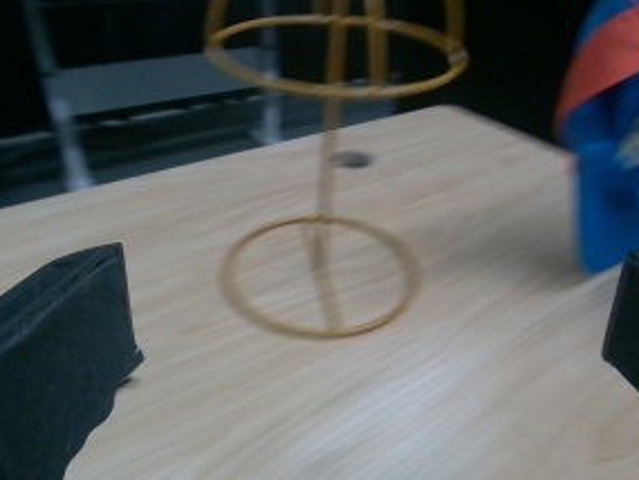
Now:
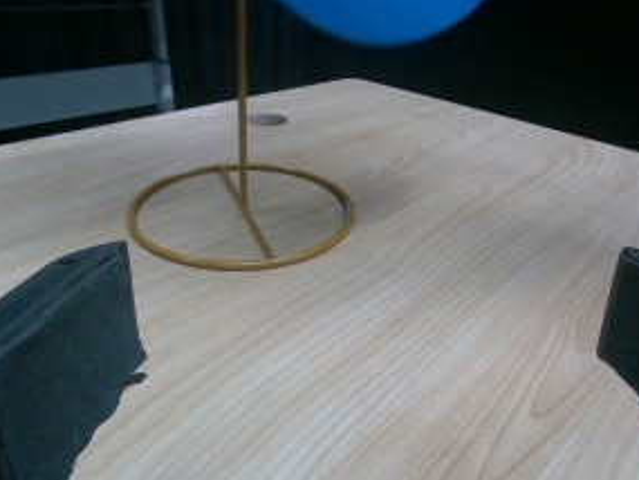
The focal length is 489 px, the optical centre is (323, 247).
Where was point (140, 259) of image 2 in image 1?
[226, 318]
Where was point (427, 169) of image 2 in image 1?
[496, 233]
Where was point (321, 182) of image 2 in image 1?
[391, 243]
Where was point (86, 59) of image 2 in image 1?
[202, 42]
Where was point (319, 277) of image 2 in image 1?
[373, 352]
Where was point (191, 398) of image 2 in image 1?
[255, 459]
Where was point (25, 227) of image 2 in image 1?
[144, 273]
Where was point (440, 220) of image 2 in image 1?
[496, 299]
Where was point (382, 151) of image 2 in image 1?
[457, 206]
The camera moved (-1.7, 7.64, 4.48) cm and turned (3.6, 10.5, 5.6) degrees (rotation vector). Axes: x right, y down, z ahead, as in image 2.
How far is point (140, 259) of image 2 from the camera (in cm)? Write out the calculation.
Match in image 1: (226, 318)
Lens distortion: small
With the camera's turn undone = (226, 318) rotated by (-3.6, -10.5, -5.6) degrees = (136, 369)
Shift in y = 369 - 259 = 110 px
Pixels from centre = 369 - 247 = 122 px
Depth = (focal length · move down - pixels from centre · move ahead) / shift = (489 · 7.64 - 122 · 4.48) / 110 = (3735.96 - 546.56) / 110 = 3189.4 / 110 = 29.0 cm
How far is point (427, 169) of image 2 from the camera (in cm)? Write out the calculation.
Match in image 1: (496, 233)
Lens distortion: small
With the camera's turn undone = (496, 233) rotated by (-3.6, -10.5, -5.6) degrees = (400, 252)
Shift in y = 252 - 169 = 83 px
Pixels from centre = 252 - 247 = 5 px
Depth = (focal length · move down - pixels from centre · move ahead) / shift = (489 · 7.64 - 5 · 4.48) / 83 = (3735.96 - 22.4) / 83 = 3713.56 / 83 = 44.7 cm
